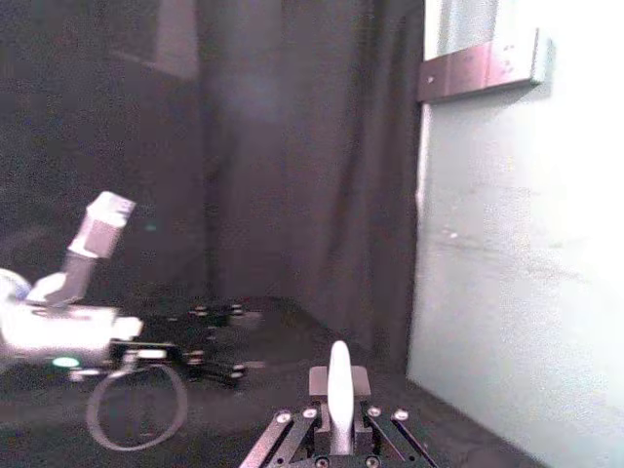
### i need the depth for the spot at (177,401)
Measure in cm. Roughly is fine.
48

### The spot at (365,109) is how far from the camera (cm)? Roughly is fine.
87

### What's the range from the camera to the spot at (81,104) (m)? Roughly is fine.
0.70

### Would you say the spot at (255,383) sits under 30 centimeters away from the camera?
no

